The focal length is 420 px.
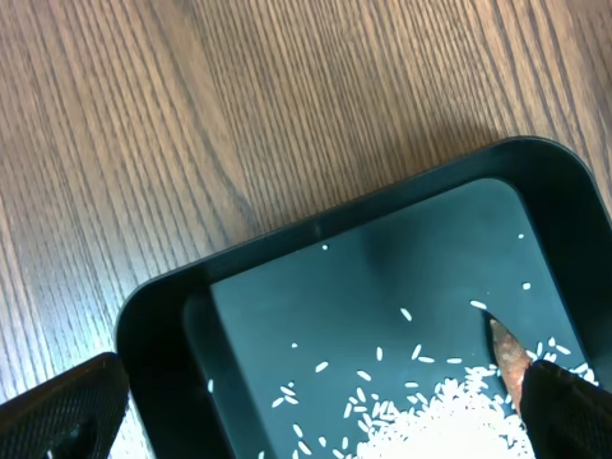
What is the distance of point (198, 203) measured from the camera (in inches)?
7.90

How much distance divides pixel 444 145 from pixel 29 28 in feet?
0.694

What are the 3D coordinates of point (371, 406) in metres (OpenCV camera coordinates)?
(0.030, 0.081, 0.187)

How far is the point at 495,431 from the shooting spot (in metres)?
0.179

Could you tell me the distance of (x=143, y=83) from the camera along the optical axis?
204 millimetres

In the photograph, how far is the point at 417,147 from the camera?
18.7cm

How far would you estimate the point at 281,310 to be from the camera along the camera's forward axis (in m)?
0.193

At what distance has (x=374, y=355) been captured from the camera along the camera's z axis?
18.7 cm

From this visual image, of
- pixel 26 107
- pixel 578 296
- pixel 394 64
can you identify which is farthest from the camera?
pixel 26 107

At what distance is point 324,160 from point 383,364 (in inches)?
3.83

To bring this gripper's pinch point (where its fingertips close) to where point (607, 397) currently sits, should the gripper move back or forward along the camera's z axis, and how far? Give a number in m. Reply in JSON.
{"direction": "back", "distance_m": 0.024}

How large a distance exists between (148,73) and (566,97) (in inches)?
7.68

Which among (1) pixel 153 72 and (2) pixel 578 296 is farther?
(1) pixel 153 72

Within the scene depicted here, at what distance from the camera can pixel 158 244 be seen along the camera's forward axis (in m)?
0.203

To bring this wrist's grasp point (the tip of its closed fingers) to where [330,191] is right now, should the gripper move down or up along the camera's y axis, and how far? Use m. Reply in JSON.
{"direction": "up", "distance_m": 0.051}

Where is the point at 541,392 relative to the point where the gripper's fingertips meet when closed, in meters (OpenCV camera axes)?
(0.047, 0.001, -0.009)

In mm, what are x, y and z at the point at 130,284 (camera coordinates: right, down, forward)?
(-85, 27, 205)

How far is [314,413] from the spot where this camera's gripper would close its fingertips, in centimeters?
10.8

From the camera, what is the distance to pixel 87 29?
8.19 inches

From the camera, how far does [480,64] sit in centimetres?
18.4

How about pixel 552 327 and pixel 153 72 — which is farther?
pixel 153 72

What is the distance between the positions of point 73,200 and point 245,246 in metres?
0.105

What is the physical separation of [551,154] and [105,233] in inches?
7.81

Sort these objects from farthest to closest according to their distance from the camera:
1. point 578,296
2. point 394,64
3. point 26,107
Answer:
point 26,107
point 394,64
point 578,296

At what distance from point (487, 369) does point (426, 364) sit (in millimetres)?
27

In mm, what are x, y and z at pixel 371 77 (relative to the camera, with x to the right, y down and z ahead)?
(31, -70, 190)
